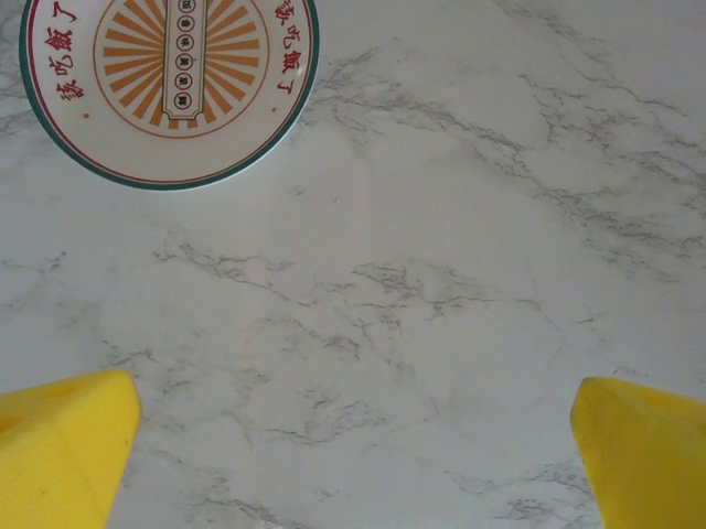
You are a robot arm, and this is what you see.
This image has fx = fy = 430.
gripper tip distance to the round plate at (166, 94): 291 mm
